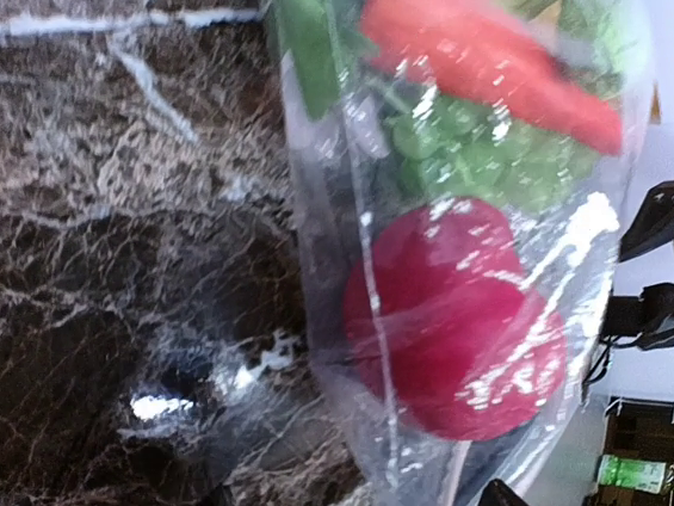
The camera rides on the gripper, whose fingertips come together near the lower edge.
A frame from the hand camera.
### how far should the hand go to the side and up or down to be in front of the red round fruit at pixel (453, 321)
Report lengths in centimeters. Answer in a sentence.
The planar move that aligns the end effector with the red round fruit at pixel (453, 321) is 2.4 cm right and 3.7 cm up.

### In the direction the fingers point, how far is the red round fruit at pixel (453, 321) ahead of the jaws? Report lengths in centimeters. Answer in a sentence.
Along the gripper's pointing direction, the red round fruit at pixel (453, 321) lies ahead of the fingertips by 2.9 cm.

